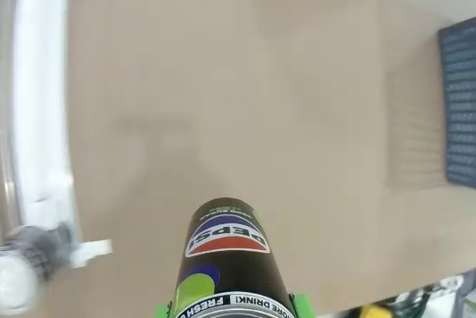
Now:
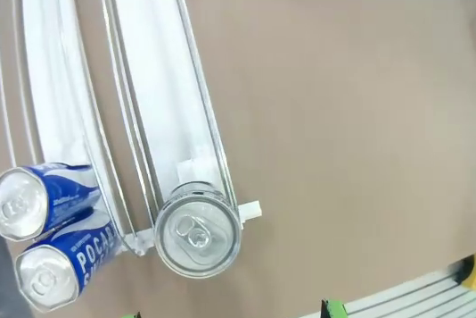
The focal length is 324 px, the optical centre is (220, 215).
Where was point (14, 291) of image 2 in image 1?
out of view
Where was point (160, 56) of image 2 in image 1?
[34, 100]
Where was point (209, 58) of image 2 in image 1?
[77, 104]
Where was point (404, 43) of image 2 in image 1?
[288, 97]
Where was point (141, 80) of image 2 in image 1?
[17, 121]
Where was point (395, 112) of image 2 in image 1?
[259, 169]
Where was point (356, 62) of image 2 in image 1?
[224, 115]
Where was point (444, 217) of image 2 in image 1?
[306, 274]
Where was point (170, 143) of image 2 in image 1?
[34, 181]
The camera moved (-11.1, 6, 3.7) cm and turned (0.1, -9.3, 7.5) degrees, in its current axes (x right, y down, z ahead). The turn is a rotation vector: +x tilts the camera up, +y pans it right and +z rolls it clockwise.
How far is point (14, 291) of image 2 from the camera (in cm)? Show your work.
Same point in image 1: out of view, so can't triangulate
Depth by eye ≈ 127.6 cm
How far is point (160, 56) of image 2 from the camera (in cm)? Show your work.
Same point in image 1: (34, 100)
Lens distortion: too large to triangulate
Depth by eye ≈ 30.6 cm
